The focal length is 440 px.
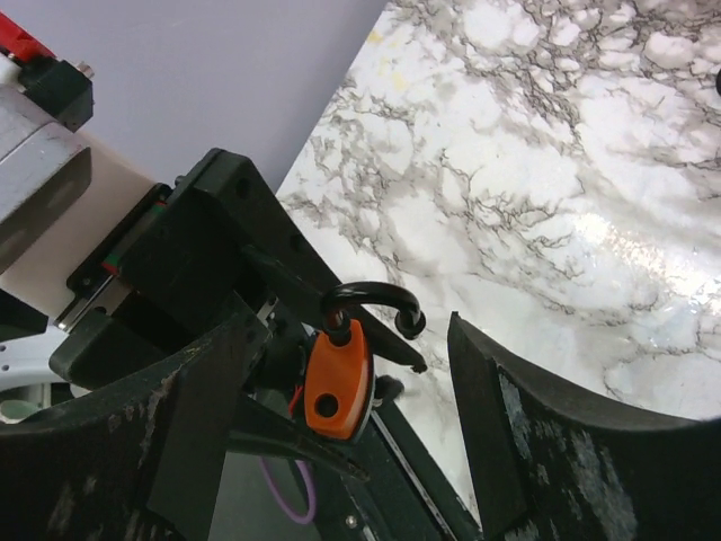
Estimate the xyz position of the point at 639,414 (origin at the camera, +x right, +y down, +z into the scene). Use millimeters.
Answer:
(45, 23, 71)

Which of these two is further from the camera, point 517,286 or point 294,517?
point 294,517

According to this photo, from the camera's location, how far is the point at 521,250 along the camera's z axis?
1.214 ft

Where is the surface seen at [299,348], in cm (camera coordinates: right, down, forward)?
(-7.6, 8.9, 52.1)

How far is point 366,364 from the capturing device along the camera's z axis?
0.543 feet

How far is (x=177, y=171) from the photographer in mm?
619

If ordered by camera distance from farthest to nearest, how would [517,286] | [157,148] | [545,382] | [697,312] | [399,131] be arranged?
[157,148], [399,131], [517,286], [697,312], [545,382]

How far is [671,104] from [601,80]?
0.201ft

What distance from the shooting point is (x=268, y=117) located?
63.7 centimetres

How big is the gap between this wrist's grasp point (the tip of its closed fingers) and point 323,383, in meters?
0.03

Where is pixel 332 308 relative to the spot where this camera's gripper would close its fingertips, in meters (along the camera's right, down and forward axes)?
(-0.005, -0.007, 0.004)

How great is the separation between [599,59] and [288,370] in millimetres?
424

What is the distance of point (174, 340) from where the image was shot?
17.5 cm

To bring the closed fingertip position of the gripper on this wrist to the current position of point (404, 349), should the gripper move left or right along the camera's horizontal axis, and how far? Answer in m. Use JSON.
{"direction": "right", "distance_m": 0.024}

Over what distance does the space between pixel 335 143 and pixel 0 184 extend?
1.715 ft

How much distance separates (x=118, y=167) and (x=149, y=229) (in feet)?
0.08

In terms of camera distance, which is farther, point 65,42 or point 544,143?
point 65,42

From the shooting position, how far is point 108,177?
0.15 m

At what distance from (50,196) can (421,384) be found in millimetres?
347

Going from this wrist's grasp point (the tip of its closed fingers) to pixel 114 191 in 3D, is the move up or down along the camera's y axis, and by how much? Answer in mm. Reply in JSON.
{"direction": "up", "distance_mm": 47}

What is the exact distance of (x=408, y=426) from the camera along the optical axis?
0.41m

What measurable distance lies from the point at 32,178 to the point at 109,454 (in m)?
0.07

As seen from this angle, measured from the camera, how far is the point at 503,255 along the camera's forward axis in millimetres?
381

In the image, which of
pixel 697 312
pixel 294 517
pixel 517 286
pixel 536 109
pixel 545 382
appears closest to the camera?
pixel 545 382

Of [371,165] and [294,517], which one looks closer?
[294,517]

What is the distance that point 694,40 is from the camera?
0.31 meters

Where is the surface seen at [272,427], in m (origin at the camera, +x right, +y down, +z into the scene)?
(-0.034, 0.058, 0.166)
